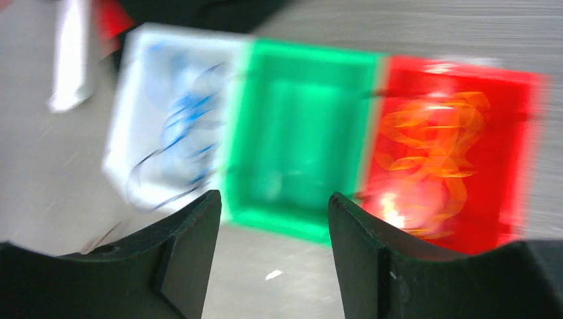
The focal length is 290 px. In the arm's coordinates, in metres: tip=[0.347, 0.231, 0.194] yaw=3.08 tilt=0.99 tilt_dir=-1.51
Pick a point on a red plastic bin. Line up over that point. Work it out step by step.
Red plastic bin: pixel (485, 225)
Going straight down, the gripper lands at: (305, 195)
Error right in the image ≈ 0.158 m
Error up in the image ≈ -0.025 m
Image right, in the arm's axes = (cos(yaw), sin(yaw)) = (cos(3.08), sin(3.08)) = (-0.998, 0.062)
Image up, in the arm's axes = (-sin(yaw), cos(yaw)) = (-0.062, -0.998)
Move = error right · image right + error up · image up = 0.158 · (-0.998, 0.062) + (-0.025) · (-0.062, -0.998) = (-0.156, 0.035) m
Target = tip + move = (0.347, 0.231) + (-0.156, 0.035) = (0.191, 0.266) m
Length of the move = √((-0.156)² + 0.035²) = 0.160 m
Lined up before the move (within 0.02 m)? 0.160 ≥ 0.02, so no
